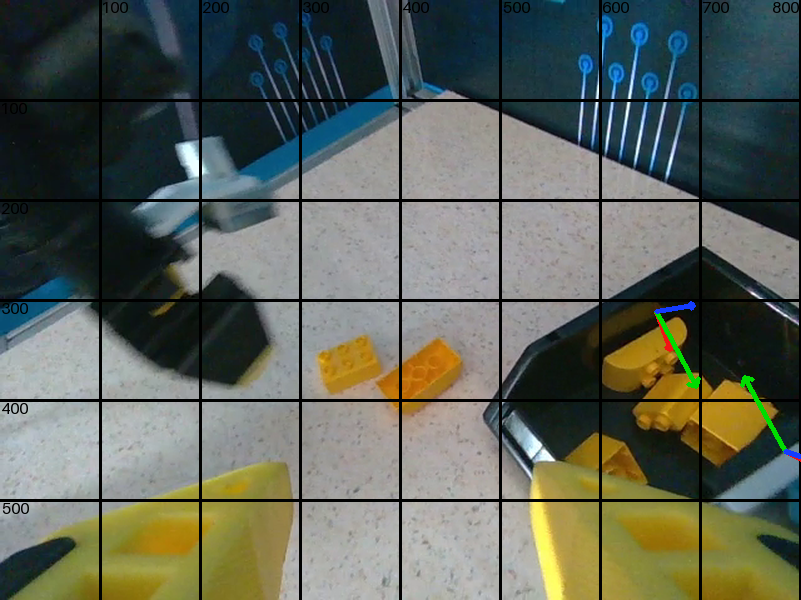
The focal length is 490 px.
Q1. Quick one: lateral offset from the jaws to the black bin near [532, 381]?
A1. 8.2 cm right.

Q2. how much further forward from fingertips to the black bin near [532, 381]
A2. 19.5 cm.

